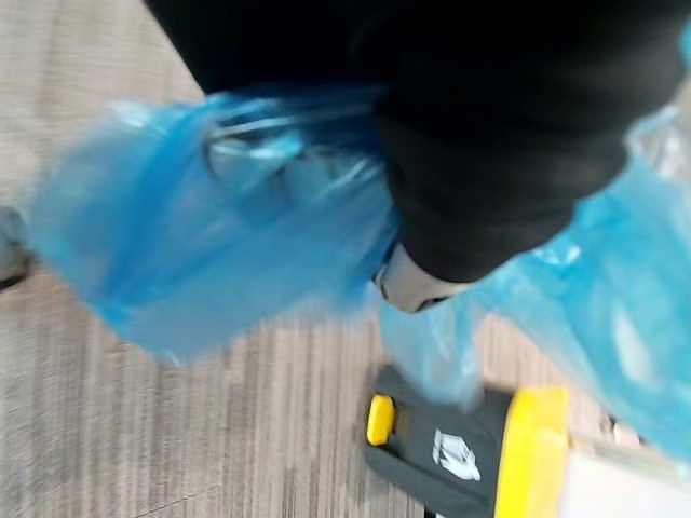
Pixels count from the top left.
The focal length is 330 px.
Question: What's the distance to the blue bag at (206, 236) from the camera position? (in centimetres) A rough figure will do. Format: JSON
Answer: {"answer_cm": 10}

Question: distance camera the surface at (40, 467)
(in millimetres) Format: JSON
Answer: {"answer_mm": 449}

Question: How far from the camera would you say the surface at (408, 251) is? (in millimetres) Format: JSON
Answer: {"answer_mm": 84}

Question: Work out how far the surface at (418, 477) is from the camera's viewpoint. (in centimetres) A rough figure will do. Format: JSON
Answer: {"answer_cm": 76}

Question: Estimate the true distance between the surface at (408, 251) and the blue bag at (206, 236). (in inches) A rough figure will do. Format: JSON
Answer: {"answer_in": 2}

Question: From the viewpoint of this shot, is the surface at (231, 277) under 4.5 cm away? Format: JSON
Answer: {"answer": false}

